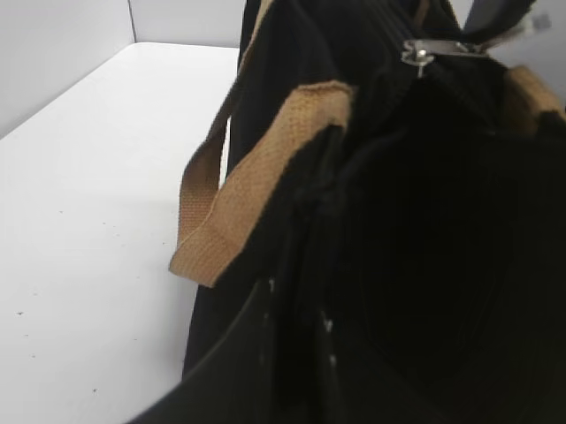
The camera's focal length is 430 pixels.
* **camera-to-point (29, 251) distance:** 341 mm
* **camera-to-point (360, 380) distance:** 73 mm
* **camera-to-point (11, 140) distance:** 486 mm
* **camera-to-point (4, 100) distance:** 492 mm
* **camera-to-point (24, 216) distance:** 376 mm
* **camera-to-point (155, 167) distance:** 445 mm
